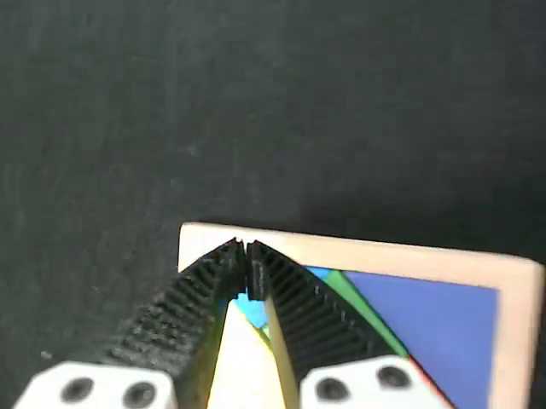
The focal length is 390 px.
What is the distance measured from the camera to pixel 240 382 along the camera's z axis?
6.02 inches

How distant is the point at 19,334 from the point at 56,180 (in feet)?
0.249

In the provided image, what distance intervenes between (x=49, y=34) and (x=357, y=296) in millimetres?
174

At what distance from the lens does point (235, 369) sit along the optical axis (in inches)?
6.03

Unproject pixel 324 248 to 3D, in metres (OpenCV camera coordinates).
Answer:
(0.021, 0.018, 0.144)

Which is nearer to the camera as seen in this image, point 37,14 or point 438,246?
point 438,246

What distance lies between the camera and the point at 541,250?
132 millimetres

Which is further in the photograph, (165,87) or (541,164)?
(165,87)

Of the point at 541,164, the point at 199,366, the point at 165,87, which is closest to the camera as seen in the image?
the point at 199,366

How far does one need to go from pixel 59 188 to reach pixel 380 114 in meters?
0.140

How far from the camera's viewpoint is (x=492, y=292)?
132 millimetres

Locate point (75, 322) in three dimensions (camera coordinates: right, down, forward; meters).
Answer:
(-0.086, 0.055, 0.174)

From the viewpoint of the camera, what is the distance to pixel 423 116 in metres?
0.140

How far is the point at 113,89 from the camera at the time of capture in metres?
0.167

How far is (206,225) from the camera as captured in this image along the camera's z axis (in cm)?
15.5

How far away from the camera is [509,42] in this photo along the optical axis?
13.3 cm

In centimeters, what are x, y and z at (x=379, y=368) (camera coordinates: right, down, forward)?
(2.3, 3.5, 7.9)

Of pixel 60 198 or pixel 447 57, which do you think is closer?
pixel 447 57

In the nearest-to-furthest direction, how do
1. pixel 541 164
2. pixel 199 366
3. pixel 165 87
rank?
pixel 199 366 < pixel 541 164 < pixel 165 87

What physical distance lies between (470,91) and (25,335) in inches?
8.46

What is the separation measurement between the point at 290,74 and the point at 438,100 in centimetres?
5.5

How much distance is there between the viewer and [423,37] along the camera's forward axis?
139mm

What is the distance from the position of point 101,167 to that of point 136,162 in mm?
17
